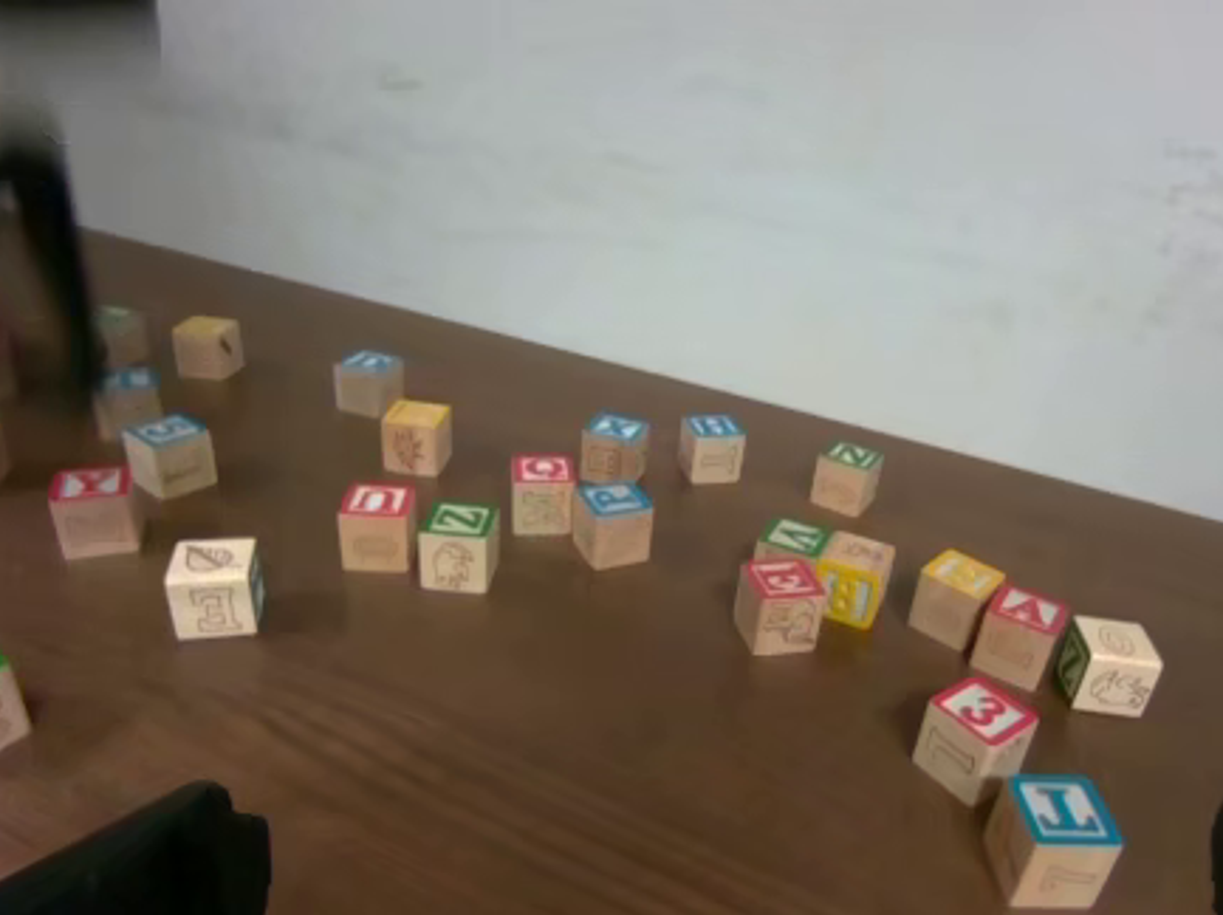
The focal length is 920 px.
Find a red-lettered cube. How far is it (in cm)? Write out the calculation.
Position in the image: (780, 602)
Endpoints: (780, 560), (780, 653)
Apparent span = 653 − 560 = 93 px
Actual span ≈ 4.1 cm
Distance = focal length × actual span / apparent span = 920 × 4.1 / 93 = 40.6 cm
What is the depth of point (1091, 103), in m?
0.51
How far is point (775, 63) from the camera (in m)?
0.56
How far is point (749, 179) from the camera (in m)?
0.60
